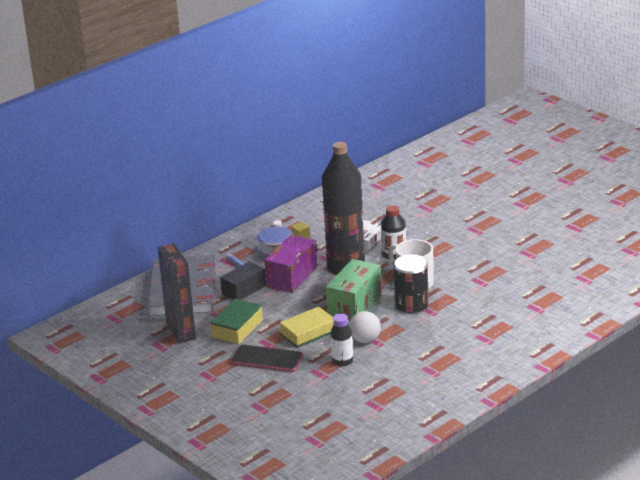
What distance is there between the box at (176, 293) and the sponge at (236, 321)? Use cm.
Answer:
15 cm.
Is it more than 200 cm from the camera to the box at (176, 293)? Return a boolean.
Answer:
True
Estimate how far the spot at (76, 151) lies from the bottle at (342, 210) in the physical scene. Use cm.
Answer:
63 cm.
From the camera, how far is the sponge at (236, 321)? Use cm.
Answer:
358 cm.
